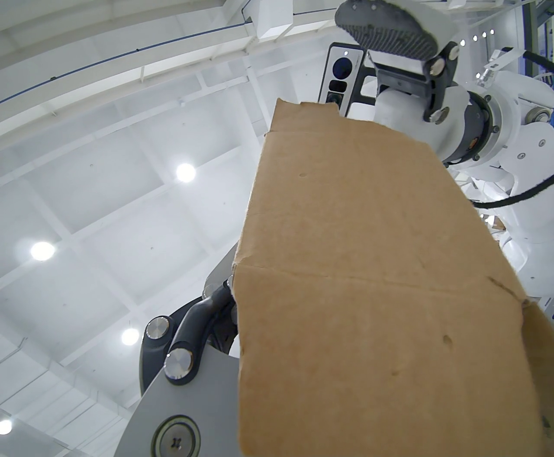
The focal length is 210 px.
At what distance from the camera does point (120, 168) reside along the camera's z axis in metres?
3.64

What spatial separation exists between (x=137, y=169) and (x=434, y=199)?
14.459 feet

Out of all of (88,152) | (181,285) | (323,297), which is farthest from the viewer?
(181,285)

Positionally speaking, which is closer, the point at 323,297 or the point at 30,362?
the point at 323,297

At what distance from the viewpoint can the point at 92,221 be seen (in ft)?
12.11

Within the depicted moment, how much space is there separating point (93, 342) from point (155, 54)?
5.27m

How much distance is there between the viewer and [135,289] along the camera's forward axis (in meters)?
4.20

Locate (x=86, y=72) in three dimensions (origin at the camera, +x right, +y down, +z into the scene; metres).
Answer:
(-2.333, -2.087, 2.690)

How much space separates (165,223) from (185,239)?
0.48 metres

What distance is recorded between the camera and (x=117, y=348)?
4294 mm

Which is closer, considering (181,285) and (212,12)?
(212,12)

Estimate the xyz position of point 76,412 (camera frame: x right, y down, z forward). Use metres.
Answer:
(-3.875, 4.008, 4.145)

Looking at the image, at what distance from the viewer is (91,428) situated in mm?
4335

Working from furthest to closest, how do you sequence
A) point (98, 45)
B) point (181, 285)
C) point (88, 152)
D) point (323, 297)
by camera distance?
point (181, 285), point (88, 152), point (98, 45), point (323, 297)

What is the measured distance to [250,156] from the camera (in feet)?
13.75

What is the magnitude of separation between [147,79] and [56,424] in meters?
7.10

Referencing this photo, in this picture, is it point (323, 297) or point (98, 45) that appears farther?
point (98, 45)

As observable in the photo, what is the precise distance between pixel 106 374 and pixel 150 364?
6.20 metres

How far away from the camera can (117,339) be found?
425.2 cm

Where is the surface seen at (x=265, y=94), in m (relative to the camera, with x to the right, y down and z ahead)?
(0.094, -2.514, 3.941)

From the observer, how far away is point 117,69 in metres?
2.83

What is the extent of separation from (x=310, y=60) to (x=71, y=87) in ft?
13.29

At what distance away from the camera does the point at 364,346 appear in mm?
51
